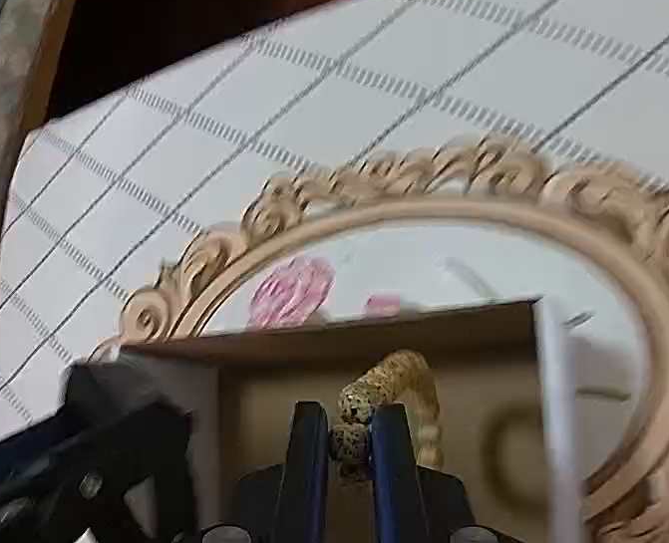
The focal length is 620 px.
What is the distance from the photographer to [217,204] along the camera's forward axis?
33.4 cm

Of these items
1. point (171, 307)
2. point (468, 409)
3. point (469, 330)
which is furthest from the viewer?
point (171, 307)

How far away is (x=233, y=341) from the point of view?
23.2 centimetres

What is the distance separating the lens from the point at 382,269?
27.7 cm

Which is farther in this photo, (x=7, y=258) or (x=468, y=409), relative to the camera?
(x=7, y=258)

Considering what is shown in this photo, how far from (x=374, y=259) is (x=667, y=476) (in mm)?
159

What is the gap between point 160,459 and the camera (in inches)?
6.17

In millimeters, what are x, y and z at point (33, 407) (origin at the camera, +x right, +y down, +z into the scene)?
(-201, 91, 369)

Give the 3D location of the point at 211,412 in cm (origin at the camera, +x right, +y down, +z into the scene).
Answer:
(-5.9, 6.9, 28.9)

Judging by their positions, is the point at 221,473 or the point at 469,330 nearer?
the point at 469,330

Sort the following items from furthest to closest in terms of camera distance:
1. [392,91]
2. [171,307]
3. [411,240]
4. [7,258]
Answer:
[7,258], [171,307], [392,91], [411,240]

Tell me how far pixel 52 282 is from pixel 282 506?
13.88 inches

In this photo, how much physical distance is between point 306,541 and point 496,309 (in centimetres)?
11.9

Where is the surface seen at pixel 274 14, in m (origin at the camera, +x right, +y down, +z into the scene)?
(-0.102, -0.433, 0.971)

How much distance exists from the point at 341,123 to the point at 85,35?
1.17 meters

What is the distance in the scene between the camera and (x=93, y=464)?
0.14 meters

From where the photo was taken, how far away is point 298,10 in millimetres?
950

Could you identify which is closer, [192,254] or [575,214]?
[575,214]

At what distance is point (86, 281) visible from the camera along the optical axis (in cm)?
37.1

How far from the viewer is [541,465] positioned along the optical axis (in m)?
0.22

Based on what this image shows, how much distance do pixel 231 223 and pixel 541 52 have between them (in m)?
0.18

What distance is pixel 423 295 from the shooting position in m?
0.27

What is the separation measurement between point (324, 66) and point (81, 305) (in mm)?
210
